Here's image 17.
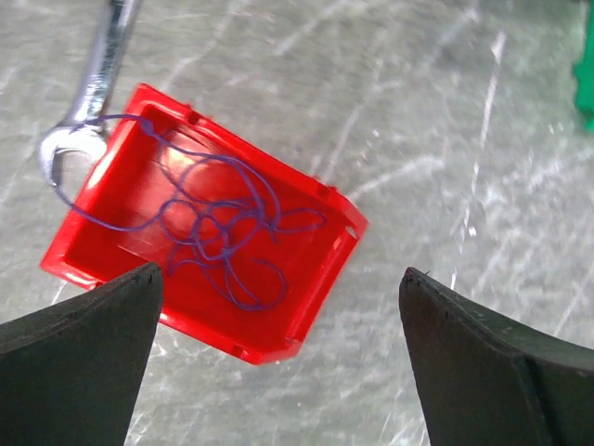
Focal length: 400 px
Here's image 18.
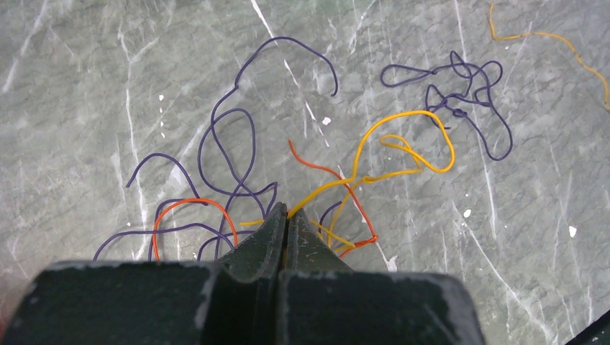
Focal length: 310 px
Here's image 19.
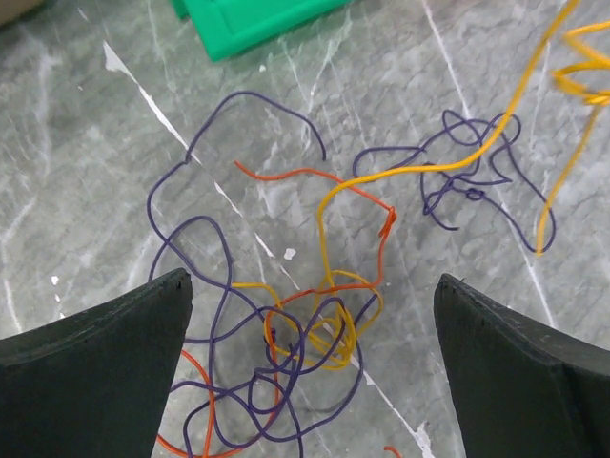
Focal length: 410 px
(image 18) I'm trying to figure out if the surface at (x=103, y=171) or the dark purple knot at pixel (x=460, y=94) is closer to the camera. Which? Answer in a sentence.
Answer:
For the surface at (x=103, y=171) versus the dark purple knot at pixel (x=460, y=94), closer to the camera is the surface at (x=103, y=171).
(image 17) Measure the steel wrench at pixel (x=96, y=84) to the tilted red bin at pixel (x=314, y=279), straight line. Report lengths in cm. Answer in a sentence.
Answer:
The actual distance between the steel wrench at pixel (x=96, y=84) and the tilted red bin at pixel (x=314, y=279) is close to 21.2 cm.
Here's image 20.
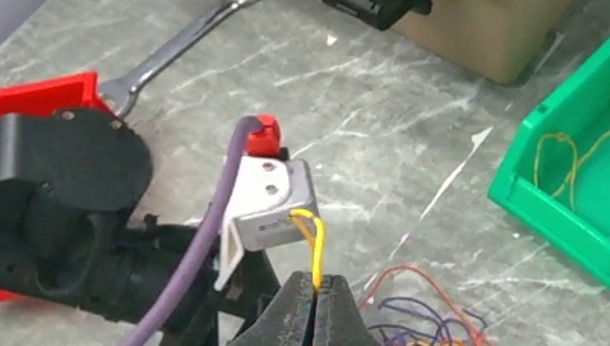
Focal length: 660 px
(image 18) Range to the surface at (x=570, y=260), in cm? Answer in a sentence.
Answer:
Along the camera's viewing axis, the surface at (x=570, y=260) is 27.2 cm out.
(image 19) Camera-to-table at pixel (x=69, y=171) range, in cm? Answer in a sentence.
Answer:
In camera coordinates, the table at pixel (x=69, y=171) has a depth of 24.4 cm.
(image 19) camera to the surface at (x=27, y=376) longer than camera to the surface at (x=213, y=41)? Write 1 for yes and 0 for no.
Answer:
0
